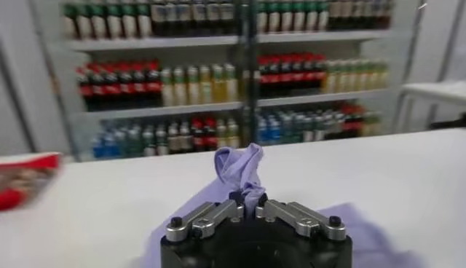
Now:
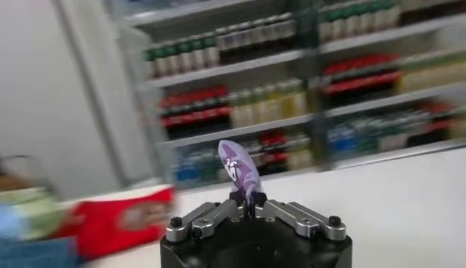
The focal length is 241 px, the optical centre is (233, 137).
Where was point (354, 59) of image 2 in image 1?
[289, 55]
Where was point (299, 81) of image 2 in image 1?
[233, 68]
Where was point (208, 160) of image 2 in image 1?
[133, 138]
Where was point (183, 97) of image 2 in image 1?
[110, 67]
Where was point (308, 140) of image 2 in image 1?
[236, 127]
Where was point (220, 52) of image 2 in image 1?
[155, 23]
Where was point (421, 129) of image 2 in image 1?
[339, 128]
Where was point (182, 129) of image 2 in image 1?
[105, 101]
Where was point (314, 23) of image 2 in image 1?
[252, 11]
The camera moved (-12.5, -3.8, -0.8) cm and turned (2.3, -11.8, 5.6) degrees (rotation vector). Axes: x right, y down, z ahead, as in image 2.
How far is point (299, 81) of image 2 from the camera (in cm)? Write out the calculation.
Same point in image 1: (233, 68)
Lens distortion: small
With the camera's turn undone = (233, 68) rotated by (-2.3, 11.8, -5.6) degrees = (277, 75)
Disparity in x = 277 − 299 = -22 px
Pixels from centre = 277 − 233 = 44 px
Depth = (focal length × move right − pixels from centre × move ahead) / disparity = (241 × (-12.5) − 44 × (-0.8)) / (-22) = (-3012.5 − (-35.2)) / (-22) = -2977.3 / (-22) = 135.3 cm
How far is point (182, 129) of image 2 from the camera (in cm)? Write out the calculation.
Same point in image 1: (105, 101)
Lens distortion: small
With the camera's turn undone = (105, 101) rotated by (-2.3, 11.8, -5.6) degrees = (161, 123)
Disparity in x = 161 − 182 = -21 px
Pixels from centre = 161 − 233 = -72 px
Depth = (focal length × move right − pixels from centre × move ahead) / disparity = (241 × (-12.5) − (-72) × (-0.8)) / (-21) = (-3012.5 − 57.6) / (-21) = -3070.1 / (-21) = 146.2 cm
